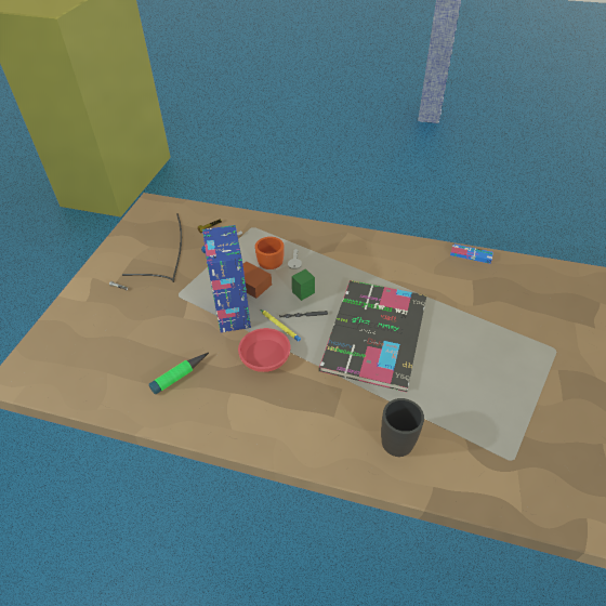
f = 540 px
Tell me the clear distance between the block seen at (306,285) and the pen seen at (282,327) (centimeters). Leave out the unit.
5.9
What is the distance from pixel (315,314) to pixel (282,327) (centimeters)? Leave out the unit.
5.8
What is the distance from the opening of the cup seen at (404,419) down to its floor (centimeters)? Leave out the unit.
6.3
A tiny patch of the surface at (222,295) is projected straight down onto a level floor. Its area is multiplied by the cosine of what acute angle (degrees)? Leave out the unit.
90
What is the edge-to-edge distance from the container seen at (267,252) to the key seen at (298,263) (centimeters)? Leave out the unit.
0.9
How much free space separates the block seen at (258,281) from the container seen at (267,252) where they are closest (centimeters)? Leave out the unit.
2.0
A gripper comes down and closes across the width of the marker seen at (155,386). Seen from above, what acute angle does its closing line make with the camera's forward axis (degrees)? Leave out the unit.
42
